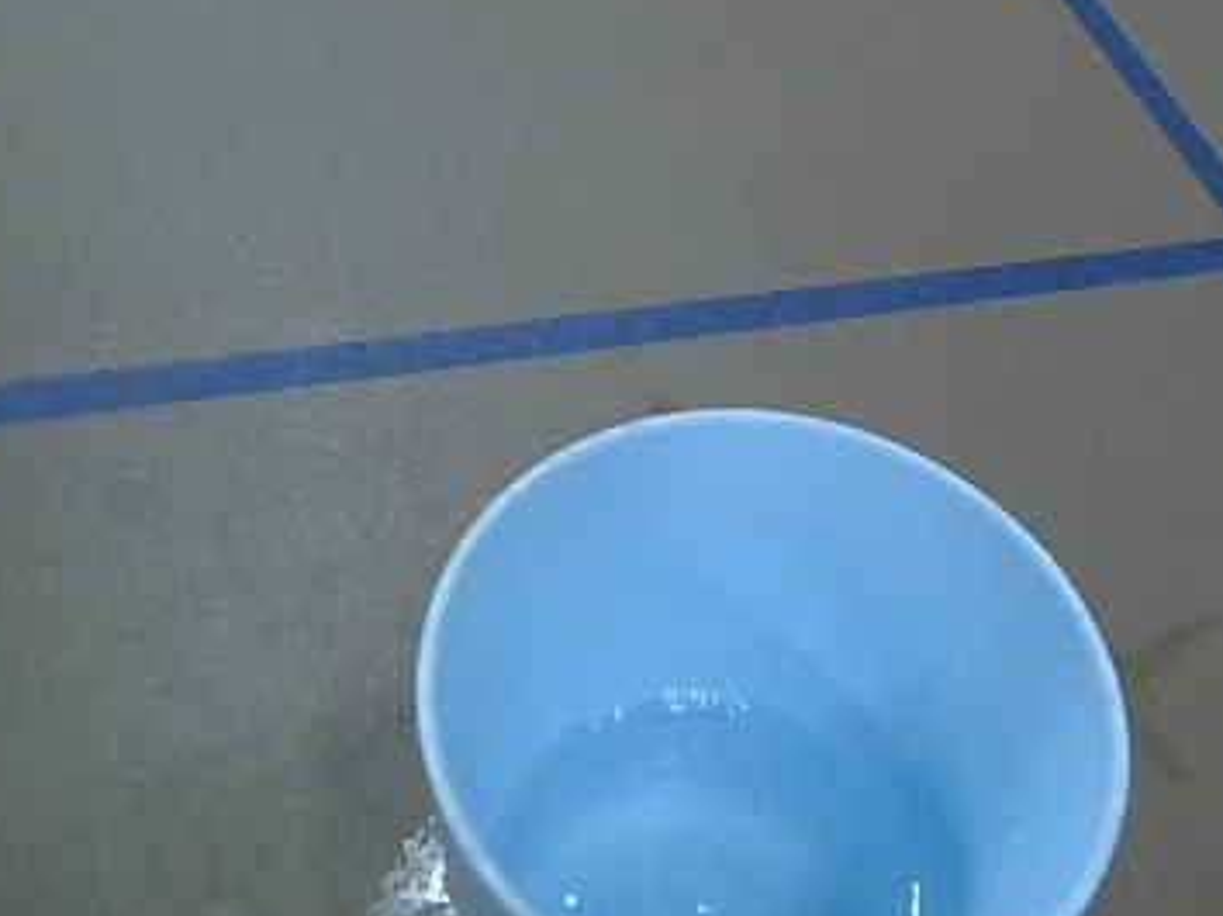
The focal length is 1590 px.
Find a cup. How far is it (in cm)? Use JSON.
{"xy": [775, 713], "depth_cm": 22.2}
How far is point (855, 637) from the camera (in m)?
0.208
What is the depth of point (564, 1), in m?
0.402
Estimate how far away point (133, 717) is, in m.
0.245
